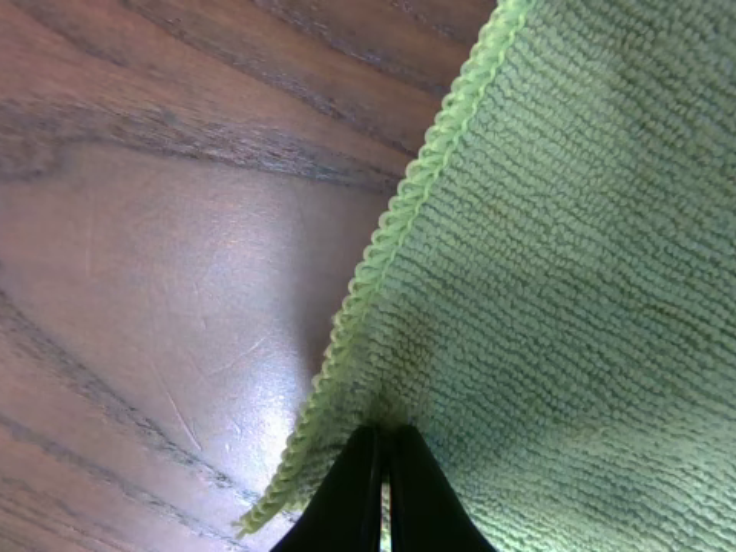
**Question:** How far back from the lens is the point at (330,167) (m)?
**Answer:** 0.084

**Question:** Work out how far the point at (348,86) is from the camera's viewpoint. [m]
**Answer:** 0.080

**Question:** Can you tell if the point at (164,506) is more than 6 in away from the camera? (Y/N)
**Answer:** N

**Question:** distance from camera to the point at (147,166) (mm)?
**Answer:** 88

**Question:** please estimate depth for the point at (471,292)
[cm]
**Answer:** 8.5

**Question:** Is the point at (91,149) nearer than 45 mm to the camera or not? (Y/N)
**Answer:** N

